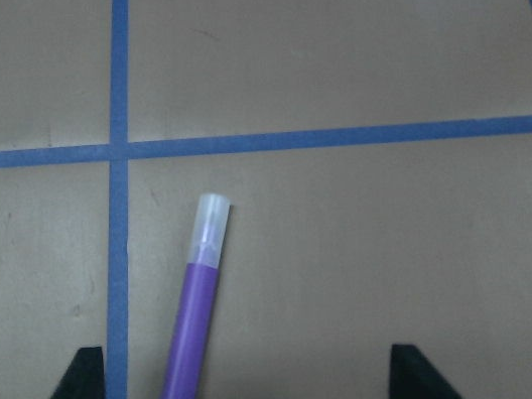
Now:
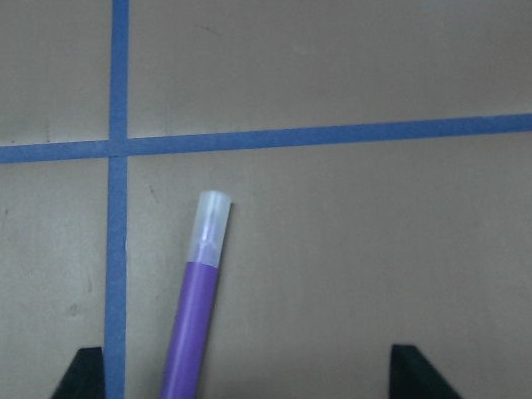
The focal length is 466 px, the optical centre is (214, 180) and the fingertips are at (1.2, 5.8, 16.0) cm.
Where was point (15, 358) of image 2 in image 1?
[20, 358]
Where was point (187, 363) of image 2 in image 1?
[188, 362]
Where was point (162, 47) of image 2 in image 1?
[160, 55]
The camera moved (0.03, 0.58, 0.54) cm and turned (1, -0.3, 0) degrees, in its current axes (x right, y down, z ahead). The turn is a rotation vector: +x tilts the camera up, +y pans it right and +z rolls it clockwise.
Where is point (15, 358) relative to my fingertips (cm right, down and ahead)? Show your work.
Same point in image 1: (20, 358)
Lens distortion: small
With the camera's turn undone = (20, 358) rotated by (-1, 0.3, 0) degrees = (22, 367)
Disparity in y = 367 - 358 = 9 px, too small to triangulate
Estimated depth ≈ 19.0 cm
Right of the camera = (x - centre x) × depth / focal length = (15 - 214) × 19.0 / 466 = -8.1 cm
Down from the camera = (y - centre y) × depth / focal length = (358 - 180) × 19.0 / 466 = 7.3 cm
Offset = (right, down, depth) - fingertips = (-8.1, 7.3, 19.0) - (1.2, 5.8, 16.0) = (-9.3, 1.5, 3.0) cm
Between the fingers? no
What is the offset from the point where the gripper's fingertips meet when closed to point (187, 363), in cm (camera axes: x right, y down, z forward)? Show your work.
Same point in image 1: (188, 362)
Lens distortion: small
With the camera's turn undone = (188, 362) rotated by (-1, 0.3, 0) degrees = (190, 371)
Disparity in y = 371 - 363 = 8 px, too small to triangulate
Estimated depth ≈ 18.1 cm
Right of the camera = (x - centre x) × depth / focal length = (187 - 214) × 18.1 / 466 = -1.0 cm
Down from the camera = (y - centre y) × depth / focal length = (363 - 180) × 18.1 / 466 = 7.1 cm
Offset = (right, down, depth) - fingertips = (-1.0, 7.1, 18.1) - (1.2, 5.8, 16.0) = (-2.2, 1.3, 2.1) cm
Between the fingers? no
